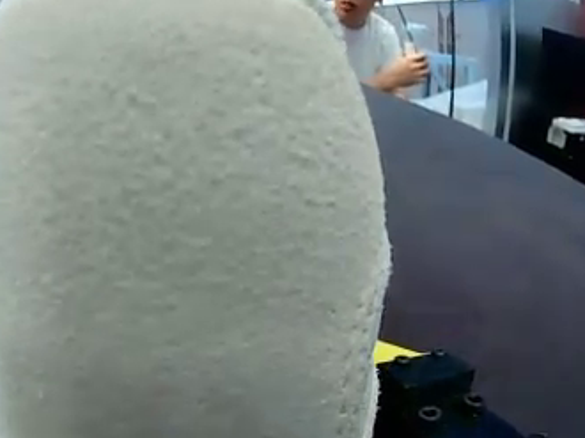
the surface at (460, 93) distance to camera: 79 in.
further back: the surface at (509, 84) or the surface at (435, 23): The surface at (435, 23).
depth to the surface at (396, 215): 10 in.
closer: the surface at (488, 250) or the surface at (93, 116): The surface at (93, 116).
